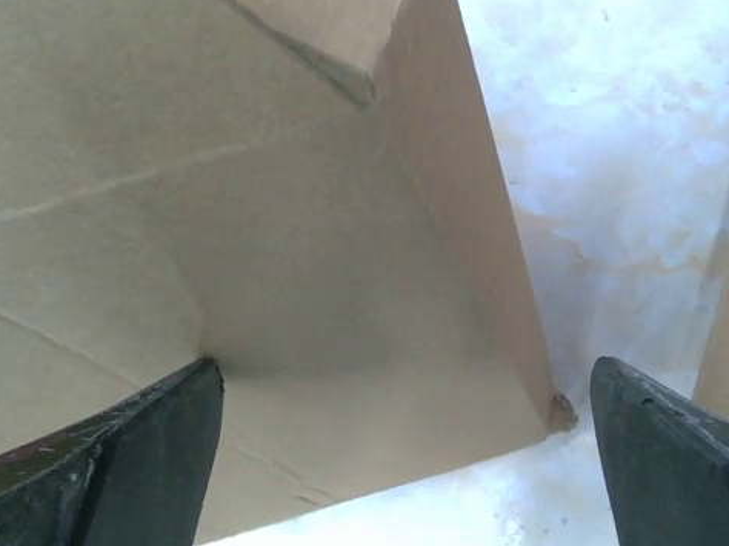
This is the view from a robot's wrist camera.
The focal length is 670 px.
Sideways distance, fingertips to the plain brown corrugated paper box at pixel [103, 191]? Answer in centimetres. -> left 4.6
